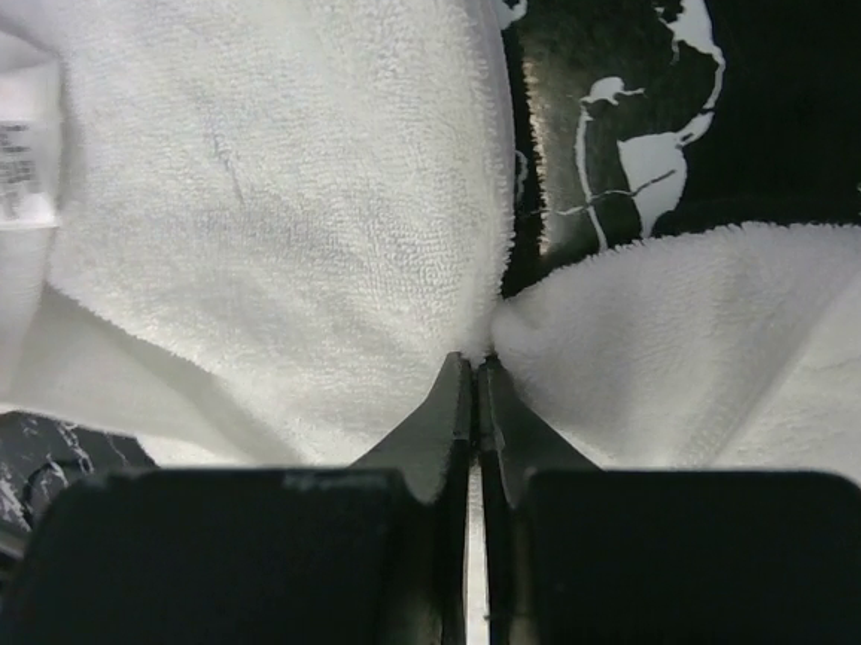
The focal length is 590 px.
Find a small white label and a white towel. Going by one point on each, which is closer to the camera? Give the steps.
Small white label: pixel (27, 209), depth ~ 18.7 cm
White towel: pixel (753, 346), depth ~ 12.2 cm
Comparison: 12.2 < 18.7
Closer to the camera: white towel
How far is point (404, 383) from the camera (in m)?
0.16
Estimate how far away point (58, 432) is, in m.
0.31
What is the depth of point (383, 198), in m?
0.15
